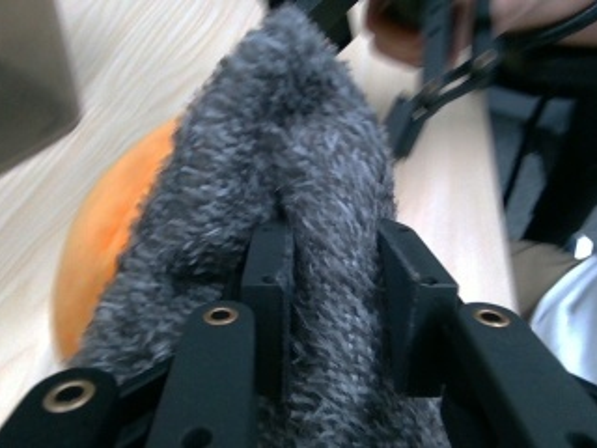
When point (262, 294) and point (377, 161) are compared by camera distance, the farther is point (377, 161).
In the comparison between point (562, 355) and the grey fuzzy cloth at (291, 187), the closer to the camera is the grey fuzzy cloth at (291, 187).
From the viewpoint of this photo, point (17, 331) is 190 millimetres away.
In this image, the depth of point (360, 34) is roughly 399 millimetres.
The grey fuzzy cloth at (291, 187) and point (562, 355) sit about 298 millimetres from each other.
